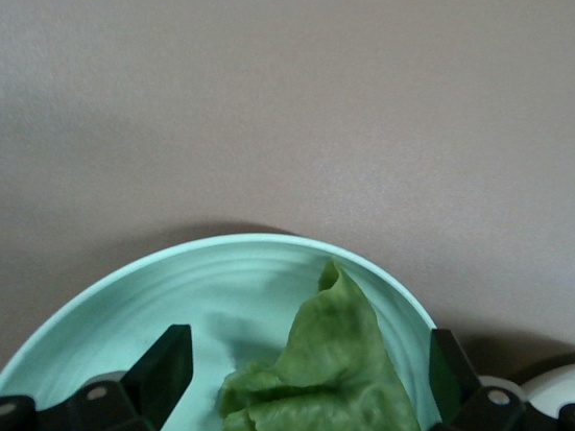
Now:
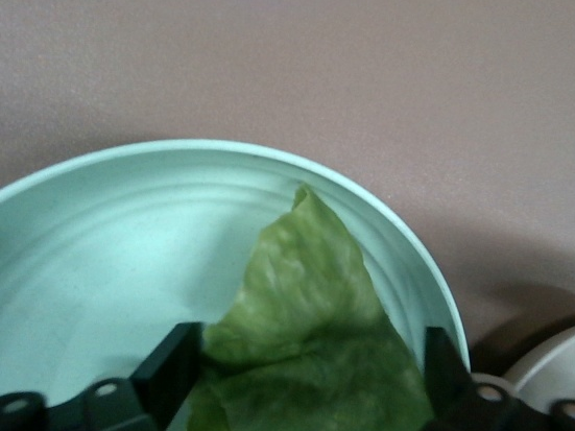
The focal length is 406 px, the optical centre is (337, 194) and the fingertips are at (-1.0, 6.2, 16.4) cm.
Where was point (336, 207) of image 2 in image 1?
[355, 277]
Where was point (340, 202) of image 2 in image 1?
[359, 274]
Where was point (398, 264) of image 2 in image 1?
[401, 316]
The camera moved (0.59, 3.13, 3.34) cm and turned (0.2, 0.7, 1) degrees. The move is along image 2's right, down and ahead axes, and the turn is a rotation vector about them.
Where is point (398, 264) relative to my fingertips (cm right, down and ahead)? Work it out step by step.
Match in image 1: (401, 316)
Lens distortion: small
Corrected for the turn = (401, 316) rotated by (-0.2, -0.7, -1) degrees = (398, 316)
Disparity in y = 316 − 264 = 52 px
Pixels from centre = 316 − 194 = 122 px
Depth = (focal length × move down − pixels from centre × move ahead) ÷ disparity = (406 × 3.13 − 122 × 3.34) ÷ 52 = (1270.78 − 407.48) ÷ 52 = 863.3 ÷ 52 = 16.6 cm
Right of the camera = (x − centre x) × depth ÷ focal length = (398 − 337) × 16.6 ÷ 406 = 2.5 cm
Down from the camera = (y − centre y) × depth ÷ focal length = (264 − 194) × 16.6 ÷ 406 = 2.9 cm
Offset = (right, down, depth) − fingertips = (2.5, 2.9, 16.6) − (-1.0, 6.2, 16.4) = (3.5, -3.3, 0.2) cm
Would closing now pinch that exact spot? no
